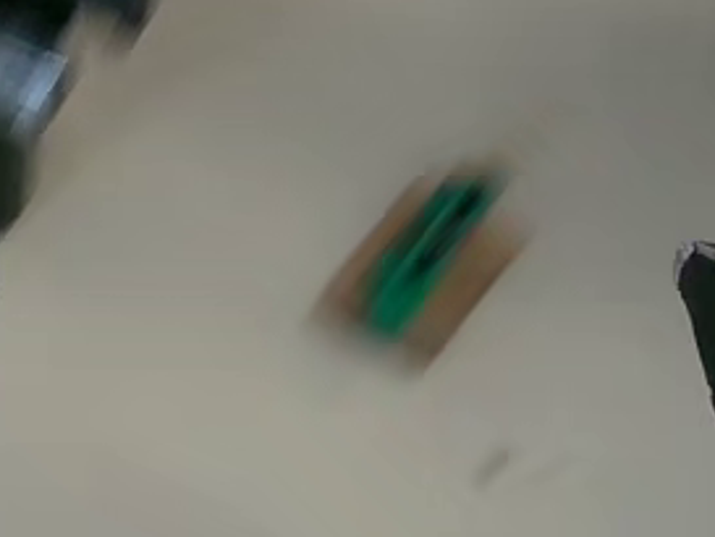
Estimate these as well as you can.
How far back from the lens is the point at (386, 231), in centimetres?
25.2 cm.
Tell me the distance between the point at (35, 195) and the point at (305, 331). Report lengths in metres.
Looks like 0.069 m.
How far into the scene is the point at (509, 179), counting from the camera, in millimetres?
274 mm.
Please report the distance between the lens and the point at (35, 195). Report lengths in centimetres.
Somewhere near 22.9 cm.
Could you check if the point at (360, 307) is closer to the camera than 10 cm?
no
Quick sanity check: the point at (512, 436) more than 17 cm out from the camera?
yes
